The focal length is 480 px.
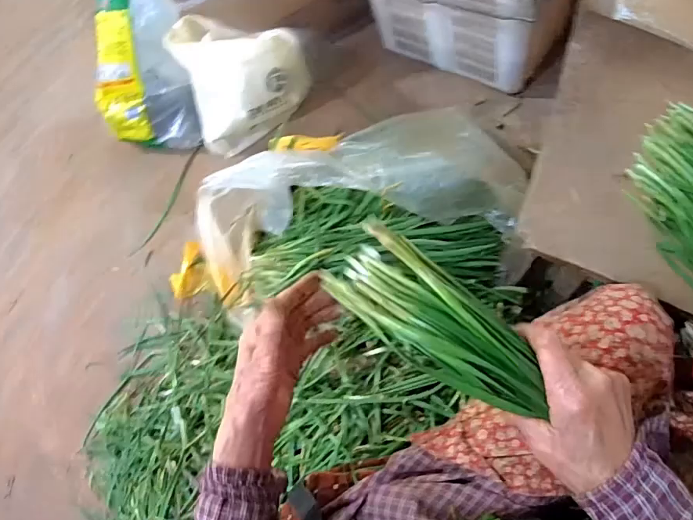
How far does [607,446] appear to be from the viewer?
25.6 centimetres

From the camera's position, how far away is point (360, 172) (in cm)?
70.0

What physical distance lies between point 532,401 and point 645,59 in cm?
56.1

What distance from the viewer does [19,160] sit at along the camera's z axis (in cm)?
130.4

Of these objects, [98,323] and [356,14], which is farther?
[356,14]

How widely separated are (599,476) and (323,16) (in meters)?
1.23

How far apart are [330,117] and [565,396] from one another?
38.74 inches

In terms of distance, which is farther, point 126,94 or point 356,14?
point 356,14

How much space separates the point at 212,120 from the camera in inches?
41.70

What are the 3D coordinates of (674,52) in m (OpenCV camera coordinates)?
(0.500, -0.312, 0.553)

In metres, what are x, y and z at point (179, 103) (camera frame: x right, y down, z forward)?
(-0.402, -0.381, 1.076)

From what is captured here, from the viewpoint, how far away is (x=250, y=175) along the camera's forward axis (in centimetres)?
81.3

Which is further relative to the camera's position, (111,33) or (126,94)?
(126,94)

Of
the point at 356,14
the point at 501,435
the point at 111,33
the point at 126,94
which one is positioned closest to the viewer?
the point at 501,435

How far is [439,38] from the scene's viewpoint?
102.6cm

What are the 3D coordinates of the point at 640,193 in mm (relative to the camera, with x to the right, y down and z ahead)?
(335, -76, 471)

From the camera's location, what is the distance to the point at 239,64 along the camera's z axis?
911 mm

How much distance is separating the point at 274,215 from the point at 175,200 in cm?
39.7

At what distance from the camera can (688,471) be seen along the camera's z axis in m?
0.36

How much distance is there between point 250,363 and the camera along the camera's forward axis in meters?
0.39

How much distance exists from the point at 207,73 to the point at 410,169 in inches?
22.84

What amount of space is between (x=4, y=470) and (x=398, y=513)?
1032 millimetres

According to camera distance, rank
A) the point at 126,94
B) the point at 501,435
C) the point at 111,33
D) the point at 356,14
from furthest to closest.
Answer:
the point at 356,14 > the point at 126,94 > the point at 111,33 > the point at 501,435
